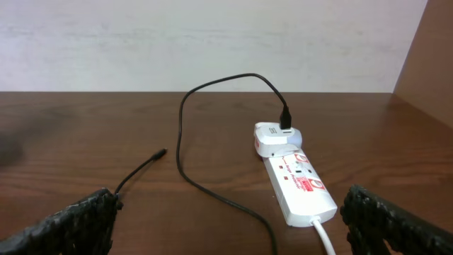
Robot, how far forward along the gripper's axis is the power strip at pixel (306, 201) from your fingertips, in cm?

It's 14.1 cm.

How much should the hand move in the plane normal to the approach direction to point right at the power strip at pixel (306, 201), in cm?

The gripper should go 9.7 cm right and 12.4 cm down.

